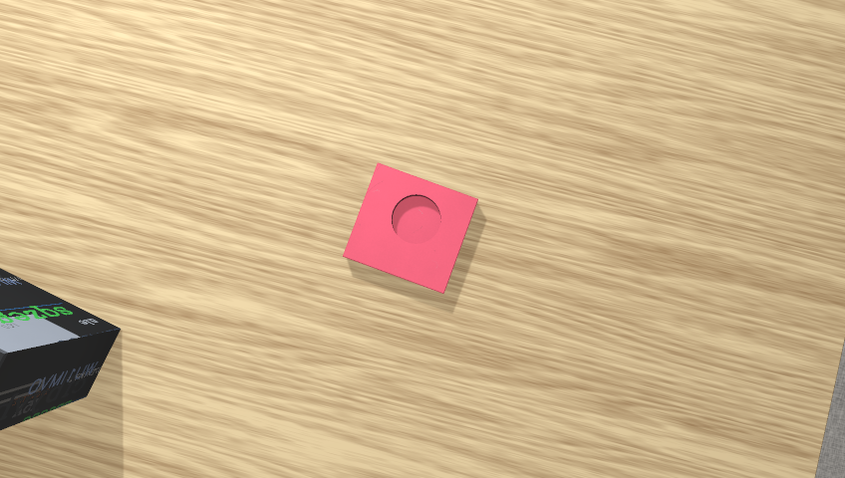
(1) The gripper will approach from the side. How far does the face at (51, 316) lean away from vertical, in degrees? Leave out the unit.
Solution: 0
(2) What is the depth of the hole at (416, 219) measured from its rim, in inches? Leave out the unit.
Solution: 0.3
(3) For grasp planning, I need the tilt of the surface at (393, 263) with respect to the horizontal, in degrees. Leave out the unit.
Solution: 0
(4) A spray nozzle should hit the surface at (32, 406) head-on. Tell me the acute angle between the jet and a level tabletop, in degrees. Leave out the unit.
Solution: 0
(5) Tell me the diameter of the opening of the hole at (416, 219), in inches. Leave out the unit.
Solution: 1.1
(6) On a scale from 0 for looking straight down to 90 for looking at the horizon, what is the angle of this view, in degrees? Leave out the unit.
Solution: 3
